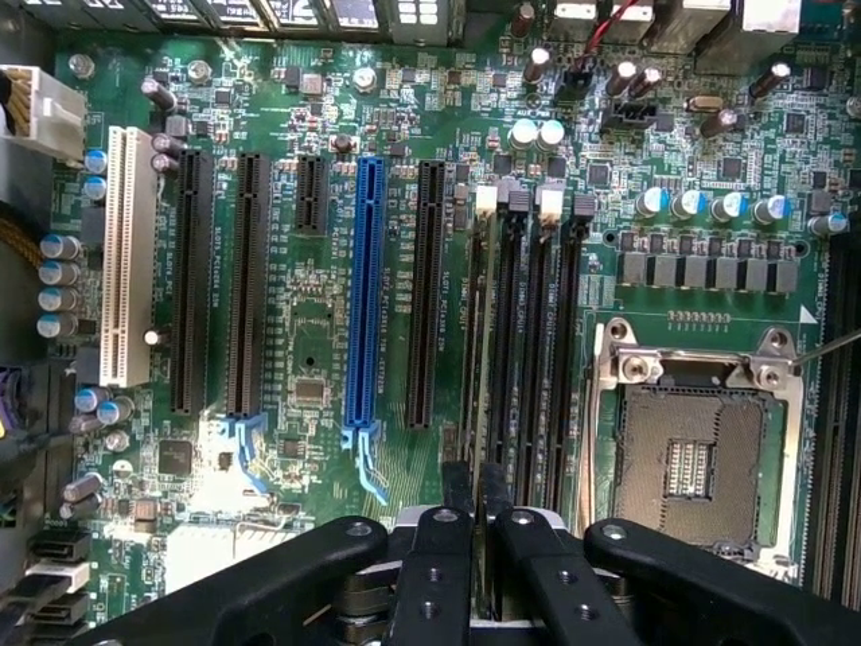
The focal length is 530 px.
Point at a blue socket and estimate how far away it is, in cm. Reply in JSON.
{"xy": [365, 290], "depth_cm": 17.9}
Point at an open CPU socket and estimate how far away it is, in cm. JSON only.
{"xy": [698, 431], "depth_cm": 18.3}
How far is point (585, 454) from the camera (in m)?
0.185
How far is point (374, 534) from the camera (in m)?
0.101
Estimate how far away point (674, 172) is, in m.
0.182
